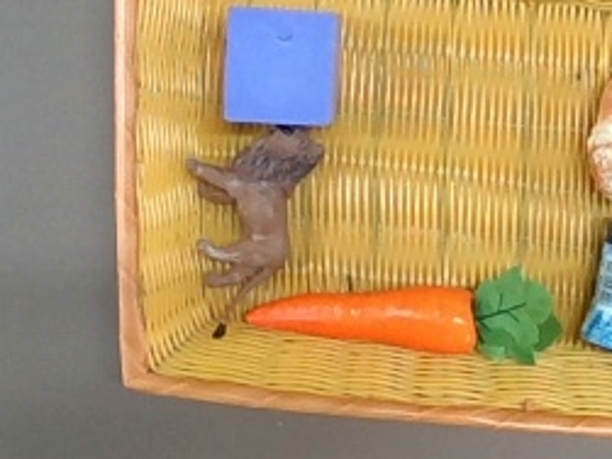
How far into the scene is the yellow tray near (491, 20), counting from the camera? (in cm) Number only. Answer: 56.5
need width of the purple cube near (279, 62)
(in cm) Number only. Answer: 6.1
